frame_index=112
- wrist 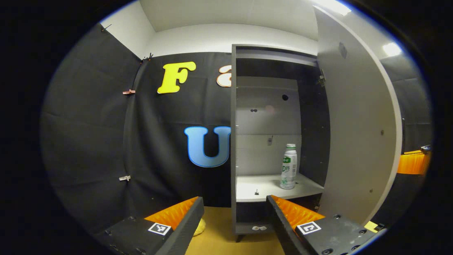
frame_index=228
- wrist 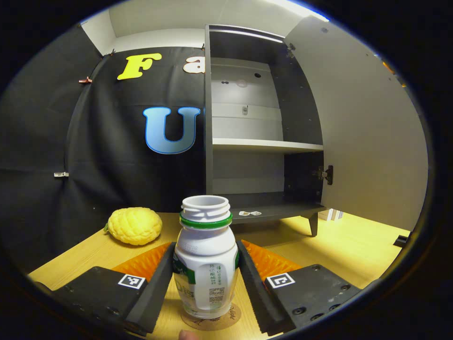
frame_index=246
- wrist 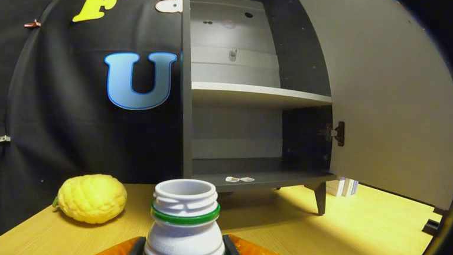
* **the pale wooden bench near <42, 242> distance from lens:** 16 cm
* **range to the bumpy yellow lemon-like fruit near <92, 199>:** 30 cm
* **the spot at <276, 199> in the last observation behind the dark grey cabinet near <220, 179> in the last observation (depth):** 18 cm
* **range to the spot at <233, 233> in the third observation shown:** 34 cm
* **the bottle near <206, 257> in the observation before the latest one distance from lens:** 9 cm
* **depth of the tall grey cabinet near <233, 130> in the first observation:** 39 cm
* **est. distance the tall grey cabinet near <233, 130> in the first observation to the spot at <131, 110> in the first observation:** 86 cm
